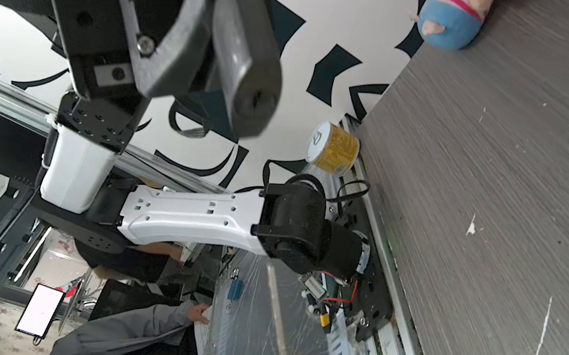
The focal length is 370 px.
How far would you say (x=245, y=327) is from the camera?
0.730m

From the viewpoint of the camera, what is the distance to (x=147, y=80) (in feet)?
0.513

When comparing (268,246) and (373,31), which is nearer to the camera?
(268,246)

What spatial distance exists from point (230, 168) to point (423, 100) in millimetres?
434

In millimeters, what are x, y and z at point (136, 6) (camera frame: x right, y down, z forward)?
(-60, -65, 152)

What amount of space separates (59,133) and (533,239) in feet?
1.504

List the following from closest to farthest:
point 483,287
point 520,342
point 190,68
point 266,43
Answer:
1. point 266,43
2. point 190,68
3. point 520,342
4. point 483,287

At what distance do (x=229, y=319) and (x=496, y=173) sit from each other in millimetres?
647

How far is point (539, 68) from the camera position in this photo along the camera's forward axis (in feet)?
1.196

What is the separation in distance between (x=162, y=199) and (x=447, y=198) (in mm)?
348

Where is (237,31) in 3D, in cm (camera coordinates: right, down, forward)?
(-1.2, -3.5, 9.4)

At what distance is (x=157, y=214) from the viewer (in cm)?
47.5

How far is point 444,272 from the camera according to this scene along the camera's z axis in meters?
0.368

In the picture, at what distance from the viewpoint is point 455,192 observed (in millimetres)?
398

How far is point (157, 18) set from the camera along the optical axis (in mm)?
156

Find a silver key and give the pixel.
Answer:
(277, 320)

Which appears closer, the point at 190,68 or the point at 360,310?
the point at 190,68

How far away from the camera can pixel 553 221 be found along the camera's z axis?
0.293 meters
